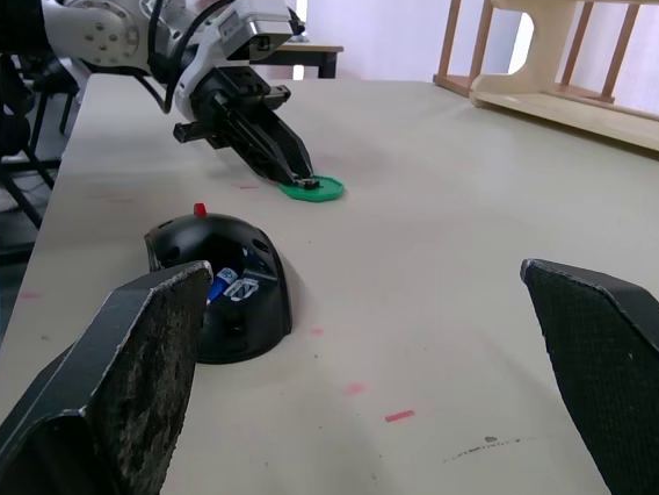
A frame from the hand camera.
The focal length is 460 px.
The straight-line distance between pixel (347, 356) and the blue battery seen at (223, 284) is 60 mm.
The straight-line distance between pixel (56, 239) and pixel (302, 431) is 183 mm.
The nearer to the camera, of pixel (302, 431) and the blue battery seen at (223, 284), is pixel (302, 431).
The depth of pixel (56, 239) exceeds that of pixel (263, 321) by 62 mm.
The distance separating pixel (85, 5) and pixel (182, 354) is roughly 335 mm.
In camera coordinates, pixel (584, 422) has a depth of 80 mm.
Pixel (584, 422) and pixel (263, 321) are 126 mm apart.
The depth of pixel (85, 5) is 316 mm.
